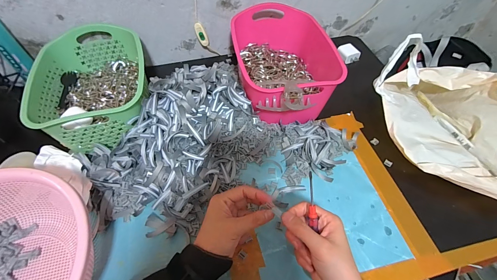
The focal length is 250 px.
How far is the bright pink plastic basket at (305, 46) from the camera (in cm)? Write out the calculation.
Opposite edges: (285, 4), (285, 124)
Actual span ≈ 25.9 cm
Apparent span = 124 − 4 = 120 px
Distance from the camera = focal length × actual span / apparent span = 250 × 25.9 / 120 = 54.0 cm
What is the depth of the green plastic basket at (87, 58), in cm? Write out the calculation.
Opposite edges: (24, 86), (146, 86)
Actual span ≈ 25.0 cm
Apparent span = 146 − 24 = 122 px
Distance from the camera = focal length × actual span / apparent span = 250 × 25.0 / 122 = 51.2 cm
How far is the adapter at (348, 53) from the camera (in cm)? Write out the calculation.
Opposite edges: (344, 44), (354, 61)
Actual span ≈ 5.4 cm
Apparent span = √((354 − 344)² + (61 − 44)²) = 20 px
Distance from the camera = focal length × actual span / apparent span = 250 × 5.4 / 20 = 67.5 cm
